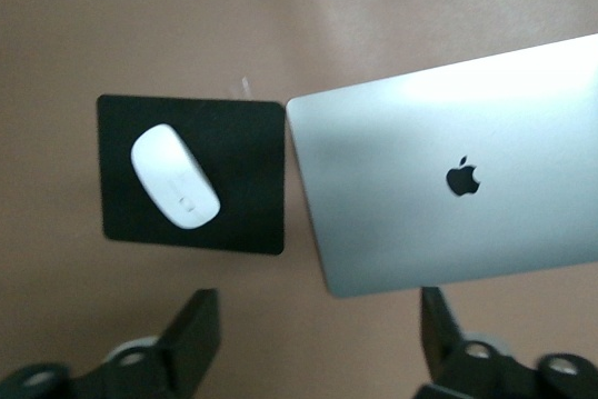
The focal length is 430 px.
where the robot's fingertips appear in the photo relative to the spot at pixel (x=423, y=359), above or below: above
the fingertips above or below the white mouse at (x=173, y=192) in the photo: below
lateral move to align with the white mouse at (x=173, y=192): left by 17 cm
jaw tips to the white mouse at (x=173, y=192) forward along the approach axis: 27 cm
